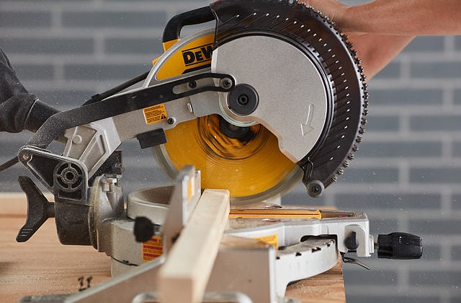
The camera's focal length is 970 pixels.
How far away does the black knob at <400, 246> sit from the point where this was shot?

153 cm.

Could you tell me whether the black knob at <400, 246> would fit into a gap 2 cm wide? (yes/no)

No.

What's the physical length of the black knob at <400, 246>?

7 cm.

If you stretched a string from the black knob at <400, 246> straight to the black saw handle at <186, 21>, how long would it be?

49 cm.

